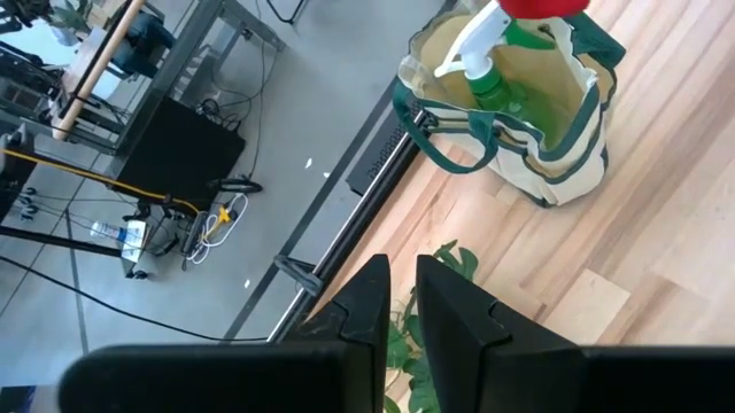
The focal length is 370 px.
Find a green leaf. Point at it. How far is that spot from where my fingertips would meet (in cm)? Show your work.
Where the fingertips would meet: pixel (405, 274), depth: about 11.0 cm
Green leaf: pixel (399, 350), depth: about 32.9 cm
Ahead = object depth - fingertip depth = 32.9 - 11.0 = 21.9 cm
Right of the fingertips: about 1.5 cm
Down from the fingertips: about 10.5 cm
Distance = sqrt(ahead^2 + right^2 + down^2) = sqrt(21.9^2 + 1.5^2 + 10.5^2) = 24.3 cm
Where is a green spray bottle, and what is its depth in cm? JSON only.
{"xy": [494, 29], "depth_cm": 31.8}
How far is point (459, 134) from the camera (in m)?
0.36
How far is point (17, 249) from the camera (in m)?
3.79
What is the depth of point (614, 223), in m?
0.35
